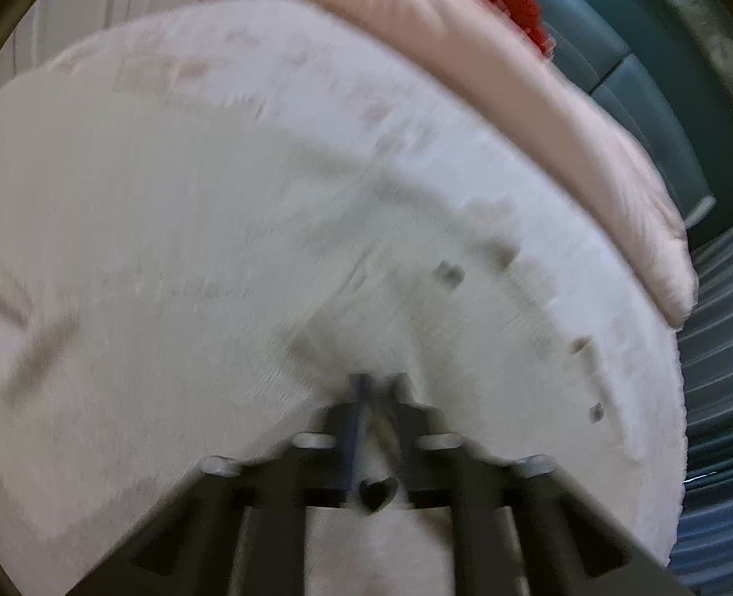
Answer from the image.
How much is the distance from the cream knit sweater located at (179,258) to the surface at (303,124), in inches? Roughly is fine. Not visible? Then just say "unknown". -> 5 in
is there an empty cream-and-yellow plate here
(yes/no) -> no
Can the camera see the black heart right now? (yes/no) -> yes
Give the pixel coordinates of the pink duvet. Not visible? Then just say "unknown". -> (550,105)
